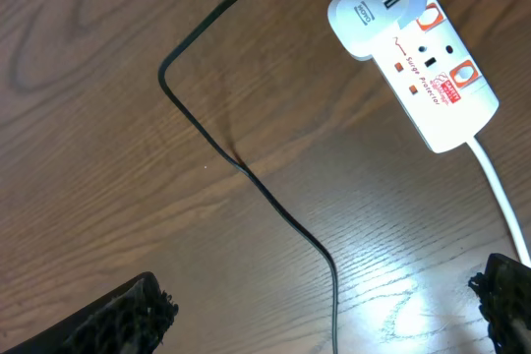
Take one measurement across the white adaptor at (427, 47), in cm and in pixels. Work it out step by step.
Real size ≈ 6.4 cm
Endpoints: (388, 80), (452, 27)
Size in pixels = sqrt((452 - 388)^2 + (80 - 27)^2) = 83 px
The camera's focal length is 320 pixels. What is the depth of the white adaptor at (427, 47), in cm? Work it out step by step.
Distance = focal length * real size / size in pixels = 320 * 6.4 / 83 = 24.7 cm
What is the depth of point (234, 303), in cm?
36.6
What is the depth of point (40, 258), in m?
0.41
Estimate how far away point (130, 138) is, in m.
0.35
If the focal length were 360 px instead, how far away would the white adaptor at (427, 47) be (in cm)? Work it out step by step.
Distance = focal length * real size / size in pixels = 360 * 6.4 / 83 = 27.8 cm
